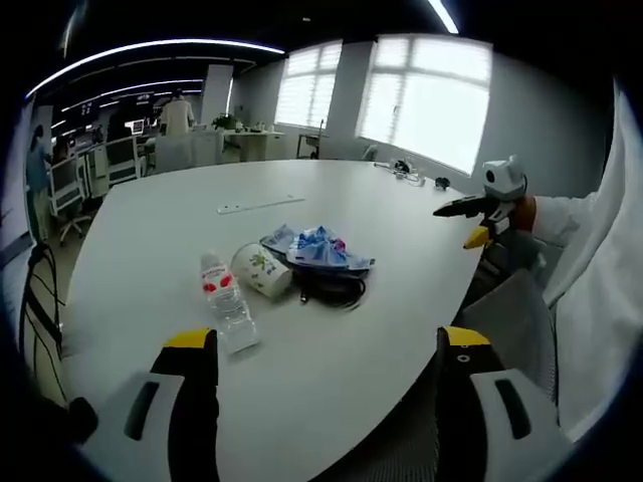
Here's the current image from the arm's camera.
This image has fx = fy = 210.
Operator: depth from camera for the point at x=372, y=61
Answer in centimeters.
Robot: 226.5 centimeters
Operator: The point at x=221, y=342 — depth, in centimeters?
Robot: 23.3 centimeters
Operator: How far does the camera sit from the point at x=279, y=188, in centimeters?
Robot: 78.1 centimeters
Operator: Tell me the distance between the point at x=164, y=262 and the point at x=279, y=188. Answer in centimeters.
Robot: 53.3 centimeters
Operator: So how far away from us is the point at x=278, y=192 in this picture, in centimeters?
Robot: 73.9 centimeters
